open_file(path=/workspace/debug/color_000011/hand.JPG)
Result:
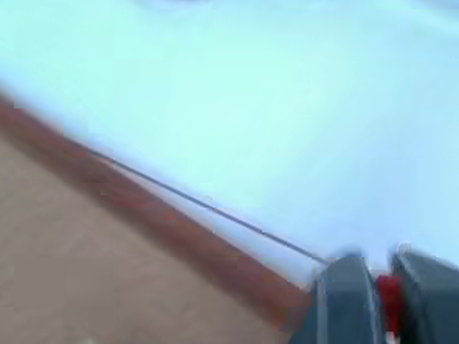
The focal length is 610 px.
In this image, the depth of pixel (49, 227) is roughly 25.5 cm.
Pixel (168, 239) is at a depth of 24.7 cm.
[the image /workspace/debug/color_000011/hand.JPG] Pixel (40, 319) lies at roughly 22.5 cm from the camera.
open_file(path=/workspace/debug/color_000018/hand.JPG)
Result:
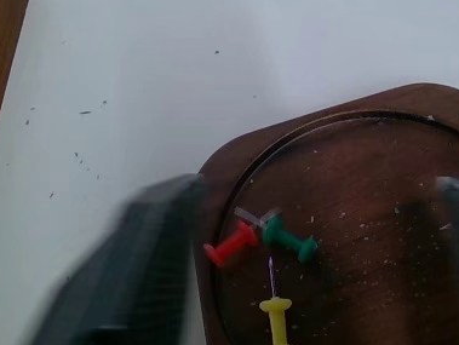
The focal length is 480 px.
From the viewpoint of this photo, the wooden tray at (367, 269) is 11.5 cm away.
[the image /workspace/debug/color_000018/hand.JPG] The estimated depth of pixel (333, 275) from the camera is 11.7 cm.
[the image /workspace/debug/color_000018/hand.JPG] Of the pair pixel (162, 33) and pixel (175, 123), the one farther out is pixel (162, 33).
